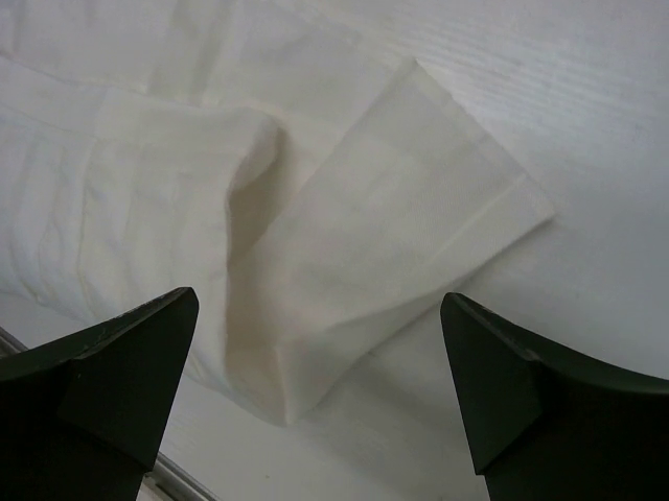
Q1. The surface at column 555, row 187 — depth?
A1. 7 inches.

Q2. Let me know the depth of the surface at column 374, row 414.
A2. 9 inches.

Q3. which is nearer, the surface at column 30, row 134 or the surface at column 444, row 435
A3. The surface at column 444, row 435.

Q4. Less than 20 inches from the camera: is that where the surface at column 273, row 389 is? Yes or no?
A4. Yes.

Q5. distance camera the surface at column 152, row 223
A5. 9 inches.

Q6. Now find how far the surface at column 152, row 223 is from the surface at column 30, row 134.
A6. 7 inches.

